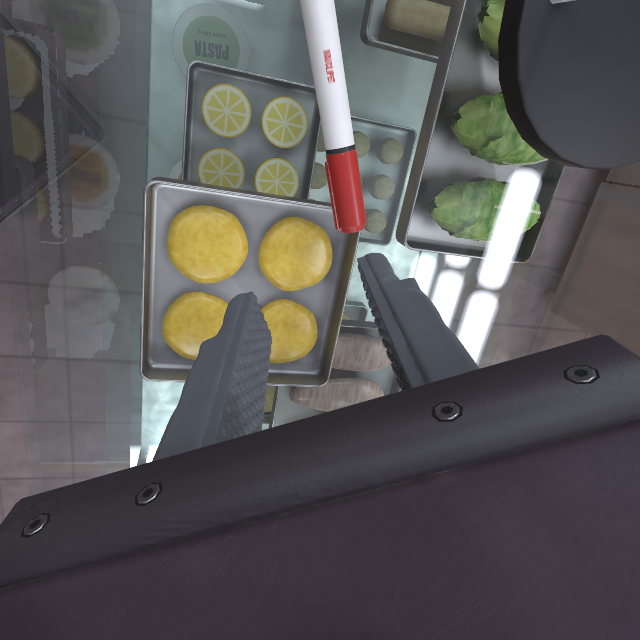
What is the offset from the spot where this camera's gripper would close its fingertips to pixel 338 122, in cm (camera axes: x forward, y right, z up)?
(5.2, 1.3, 9.9)

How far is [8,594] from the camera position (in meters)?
0.06

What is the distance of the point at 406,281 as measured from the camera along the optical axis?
0.463ft

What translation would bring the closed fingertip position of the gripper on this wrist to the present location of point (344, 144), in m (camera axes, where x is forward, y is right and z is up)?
(0.057, 0.017, 0.089)

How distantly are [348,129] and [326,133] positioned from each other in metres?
0.01

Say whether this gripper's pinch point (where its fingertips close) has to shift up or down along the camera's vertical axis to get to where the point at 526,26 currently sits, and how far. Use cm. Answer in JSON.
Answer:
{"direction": "up", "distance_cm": 15.0}

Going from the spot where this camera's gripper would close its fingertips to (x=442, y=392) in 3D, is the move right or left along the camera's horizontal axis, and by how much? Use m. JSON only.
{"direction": "right", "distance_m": 0.023}

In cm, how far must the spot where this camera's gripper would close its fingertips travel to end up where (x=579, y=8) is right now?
22.2

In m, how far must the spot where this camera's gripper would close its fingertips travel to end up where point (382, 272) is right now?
0.04

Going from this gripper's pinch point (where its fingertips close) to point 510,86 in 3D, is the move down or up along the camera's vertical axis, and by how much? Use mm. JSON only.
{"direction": "up", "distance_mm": 128}

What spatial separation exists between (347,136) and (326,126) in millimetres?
13

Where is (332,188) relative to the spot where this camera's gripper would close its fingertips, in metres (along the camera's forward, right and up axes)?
(0.072, 0.010, 0.069)

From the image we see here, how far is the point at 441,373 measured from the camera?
0.09 metres

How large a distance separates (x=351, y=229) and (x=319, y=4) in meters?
0.11

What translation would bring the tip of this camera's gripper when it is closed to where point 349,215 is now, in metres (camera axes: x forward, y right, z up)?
(0.074, 0.021, 0.054)

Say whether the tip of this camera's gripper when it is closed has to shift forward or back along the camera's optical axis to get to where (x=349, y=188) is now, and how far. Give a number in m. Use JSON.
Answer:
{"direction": "forward", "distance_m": 0.067}

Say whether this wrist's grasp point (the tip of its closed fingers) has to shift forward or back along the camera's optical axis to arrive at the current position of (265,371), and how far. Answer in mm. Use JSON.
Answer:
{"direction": "back", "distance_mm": 24}

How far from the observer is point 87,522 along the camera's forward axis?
70mm

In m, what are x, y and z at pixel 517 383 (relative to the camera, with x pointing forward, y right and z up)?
(0.068, 0.031, -0.010)

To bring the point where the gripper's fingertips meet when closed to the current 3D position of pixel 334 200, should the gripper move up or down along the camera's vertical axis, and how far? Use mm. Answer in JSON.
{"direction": "up", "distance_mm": 63}
